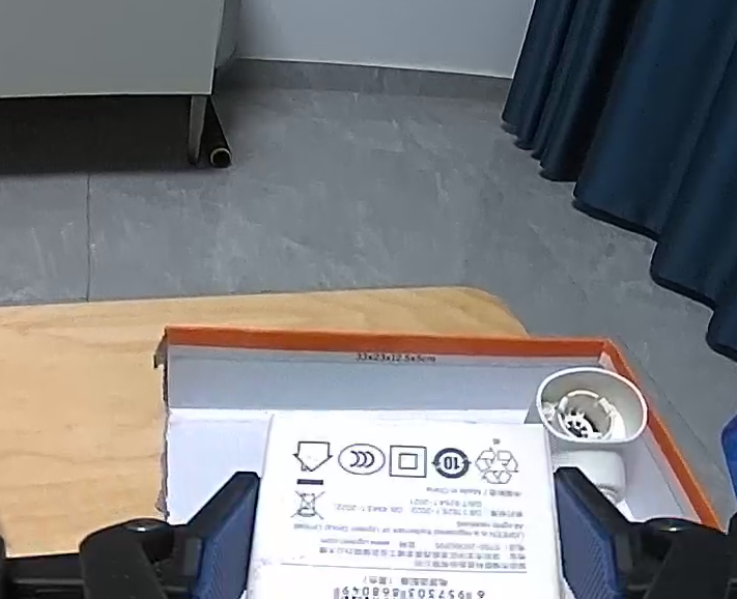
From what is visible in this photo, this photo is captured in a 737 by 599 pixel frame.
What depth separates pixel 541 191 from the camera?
61.21 inches

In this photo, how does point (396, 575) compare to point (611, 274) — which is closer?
point (396, 575)

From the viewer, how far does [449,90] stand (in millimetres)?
1811

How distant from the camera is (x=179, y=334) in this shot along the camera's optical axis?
1.130ft

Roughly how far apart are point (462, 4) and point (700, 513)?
62.38 inches

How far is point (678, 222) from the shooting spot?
1.285m

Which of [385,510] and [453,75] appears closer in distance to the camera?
[385,510]

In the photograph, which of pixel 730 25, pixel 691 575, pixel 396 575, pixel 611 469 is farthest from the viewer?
pixel 730 25

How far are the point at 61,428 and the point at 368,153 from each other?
125.0 centimetres

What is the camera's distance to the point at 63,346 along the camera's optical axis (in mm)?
388

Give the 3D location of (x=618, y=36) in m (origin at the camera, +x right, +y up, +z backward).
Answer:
(0.487, 0.521, -1.410)

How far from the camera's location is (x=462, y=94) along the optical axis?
1.828 m

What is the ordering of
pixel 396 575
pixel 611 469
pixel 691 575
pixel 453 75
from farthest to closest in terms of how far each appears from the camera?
pixel 453 75 > pixel 611 469 > pixel 396 575 > pixel 691 575

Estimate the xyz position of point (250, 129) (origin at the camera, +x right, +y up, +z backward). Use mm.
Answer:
(-240, 344, -1529)

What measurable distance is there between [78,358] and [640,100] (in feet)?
4.039

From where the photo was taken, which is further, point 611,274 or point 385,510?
point 611,274

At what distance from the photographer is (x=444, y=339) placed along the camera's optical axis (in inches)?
14.63

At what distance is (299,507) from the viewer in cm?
13.6

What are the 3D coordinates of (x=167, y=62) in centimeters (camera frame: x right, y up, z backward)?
(-31.1, 36.4, -112.6)

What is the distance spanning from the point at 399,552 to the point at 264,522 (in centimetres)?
2.5

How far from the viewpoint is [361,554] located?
12.7 centimetres

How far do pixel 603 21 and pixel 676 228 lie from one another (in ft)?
1.445

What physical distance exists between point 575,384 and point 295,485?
9.16 inches
